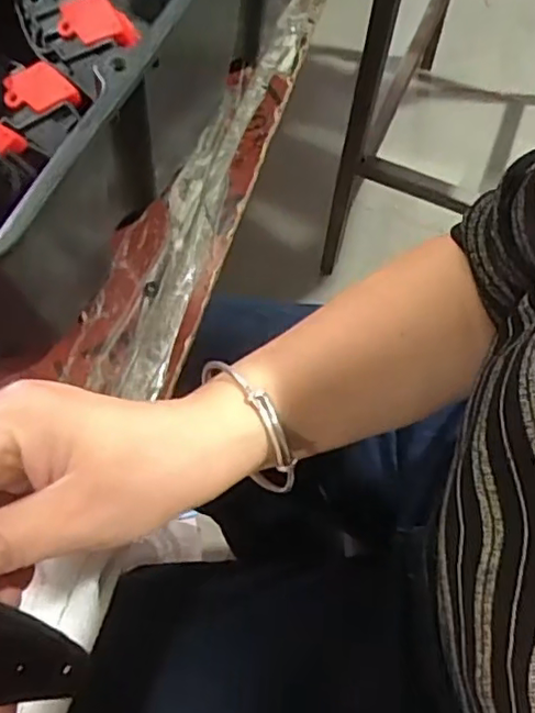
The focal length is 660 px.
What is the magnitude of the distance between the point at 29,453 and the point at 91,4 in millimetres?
296

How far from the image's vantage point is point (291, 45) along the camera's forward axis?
1.658ft

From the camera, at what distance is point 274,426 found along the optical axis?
0.882ft

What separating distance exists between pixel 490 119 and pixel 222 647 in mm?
1267

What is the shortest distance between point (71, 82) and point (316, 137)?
3.491 feet

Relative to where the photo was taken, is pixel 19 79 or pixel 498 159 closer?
pixel 19 79

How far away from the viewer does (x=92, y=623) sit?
34.1 centimetres

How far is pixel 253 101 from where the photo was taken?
0.484 meters

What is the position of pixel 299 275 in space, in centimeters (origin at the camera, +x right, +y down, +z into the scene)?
(6.6, -16.8, 138.4)

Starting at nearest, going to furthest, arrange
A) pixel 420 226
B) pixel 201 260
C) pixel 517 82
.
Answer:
1. pixel 201 260
2. pixel 420 226
3. pixel 517 82

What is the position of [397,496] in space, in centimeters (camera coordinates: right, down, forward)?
(9.4, 10.2, 47.9)

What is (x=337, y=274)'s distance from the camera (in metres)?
1.431

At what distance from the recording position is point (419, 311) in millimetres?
320

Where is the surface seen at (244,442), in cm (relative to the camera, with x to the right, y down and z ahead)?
(-0.9, 3.4, 26.1)

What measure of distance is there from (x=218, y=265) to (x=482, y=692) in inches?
11.27

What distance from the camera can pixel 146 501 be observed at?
234mm

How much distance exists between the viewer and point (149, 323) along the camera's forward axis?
1.344ft

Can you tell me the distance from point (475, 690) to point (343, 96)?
1229 mm

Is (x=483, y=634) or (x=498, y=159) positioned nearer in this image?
(x=483, y=634)

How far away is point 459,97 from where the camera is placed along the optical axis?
1447 millimetres

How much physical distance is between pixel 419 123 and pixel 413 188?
0.511 meters

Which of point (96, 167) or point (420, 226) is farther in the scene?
point (420, 226)

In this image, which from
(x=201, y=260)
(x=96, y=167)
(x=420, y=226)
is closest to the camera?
(x=96, y=167)
